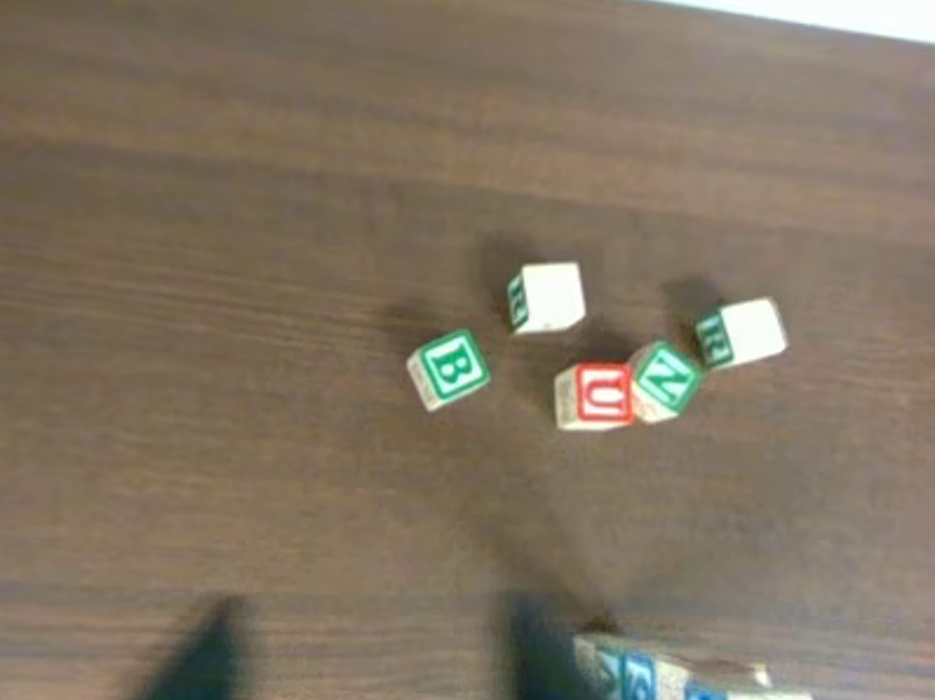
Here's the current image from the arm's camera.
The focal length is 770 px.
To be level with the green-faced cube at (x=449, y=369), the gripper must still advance 28 centimeters.
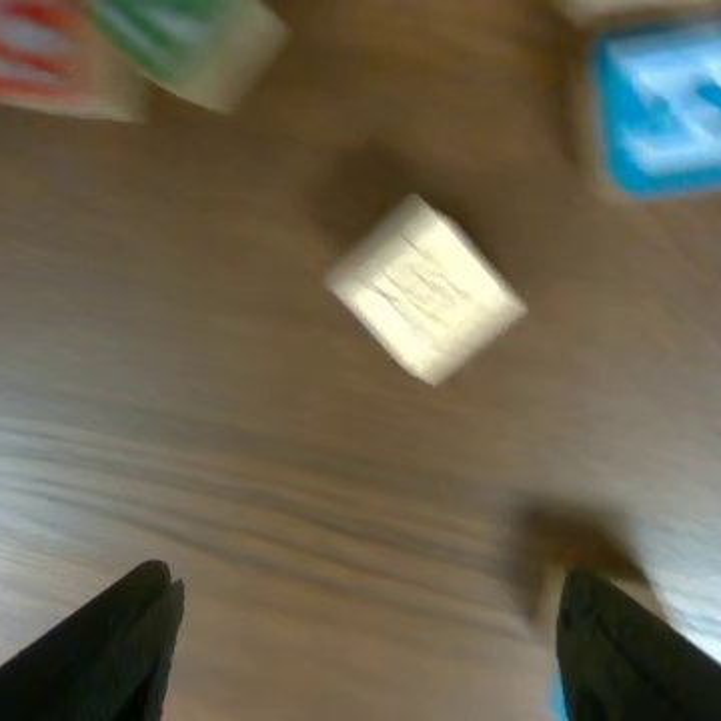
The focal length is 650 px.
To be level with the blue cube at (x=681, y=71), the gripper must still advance 8 centimeters.
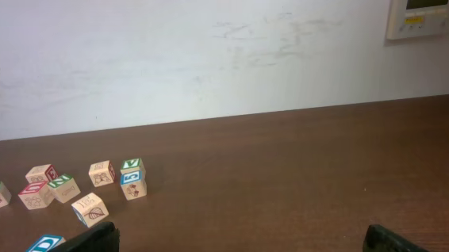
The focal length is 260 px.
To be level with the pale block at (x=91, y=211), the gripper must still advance 20 centimeters.
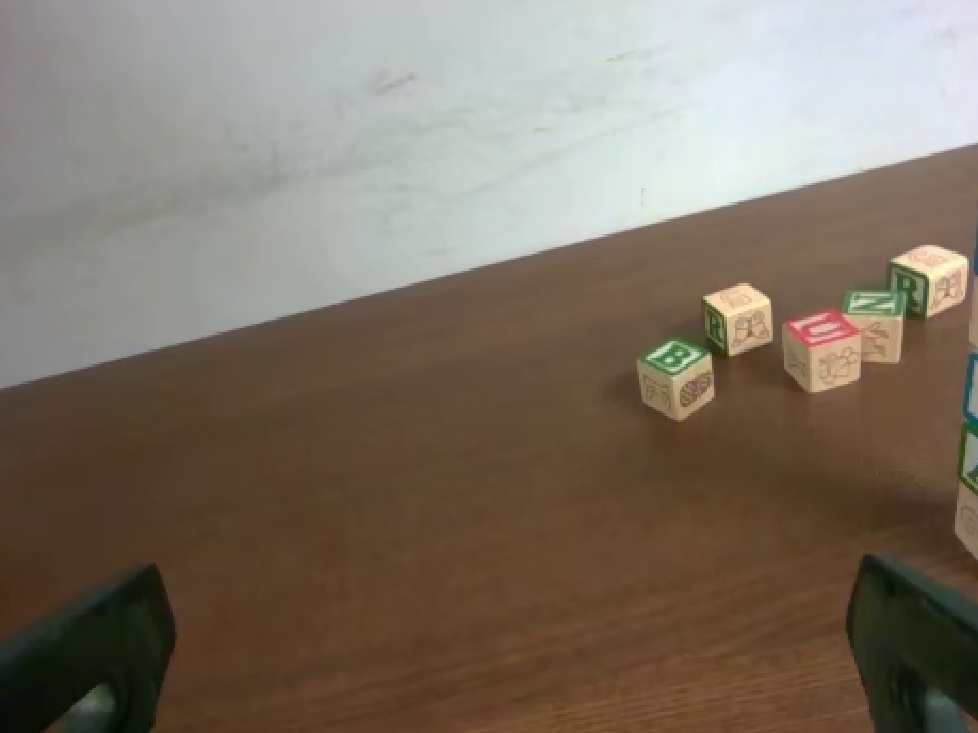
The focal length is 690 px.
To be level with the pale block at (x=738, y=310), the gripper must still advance 31 centimeters.
